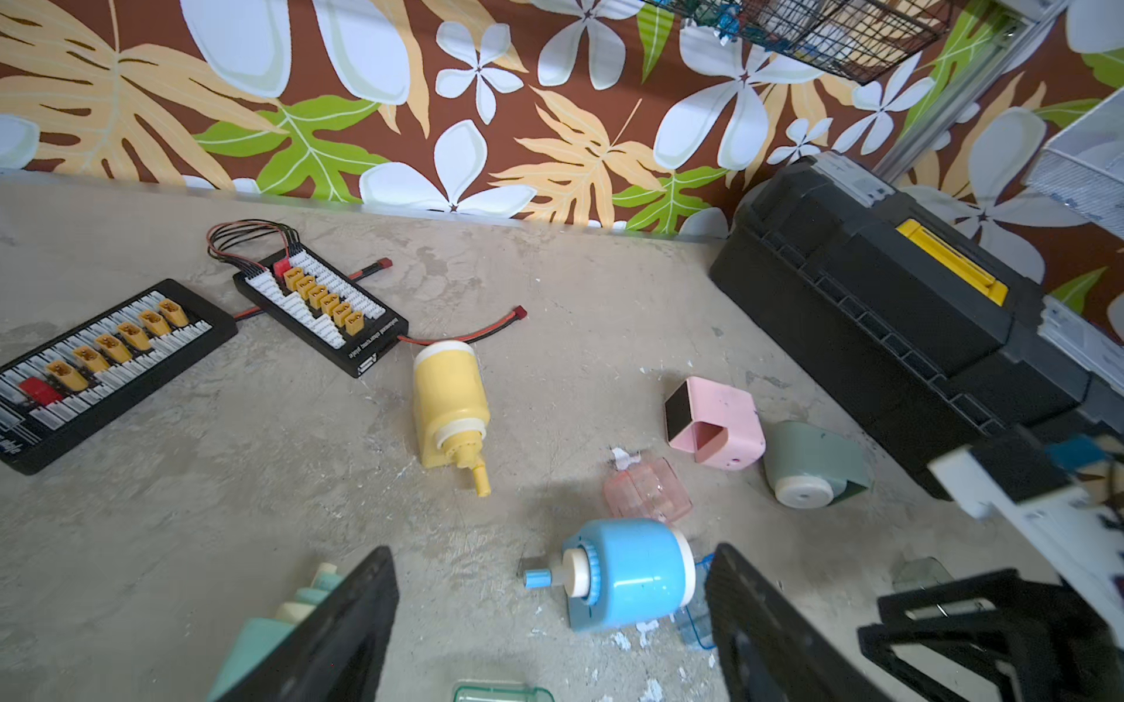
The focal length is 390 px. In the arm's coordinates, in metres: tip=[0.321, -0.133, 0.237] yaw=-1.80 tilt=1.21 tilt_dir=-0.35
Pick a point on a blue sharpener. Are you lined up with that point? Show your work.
Blue sharpener: at (633, 570)
Spot straight below the gripper: (456, 658)
Gap right in the image: about 0.091 m
Gap up in the image: about 0.036 m
Image right, in the arm's axes = (cos(yaw), sin(yaw)) = (cos(-1.80), sin(-1.80)) = (-0.227, -0.974)
Image up, in the arm's axes = (-sin(yaw), cos(yaw)) = (0.974, -0.227)
Move = gap right * image right + gap up * image up = 0.091 * (-0.227, -0.974) + 0.036 * (0.974, -0.227) = (0.014, -0.097) m
Goal = tip + move = (0.321, -0.133) + (0.014, -0.097) = (0.335, -0.230) m
Length of the move = sqrt(0.014^2 + (-0.097)^2) = 0.098 m
Lined up (within 0.02 m)? 0.098 >= 0.02, so no
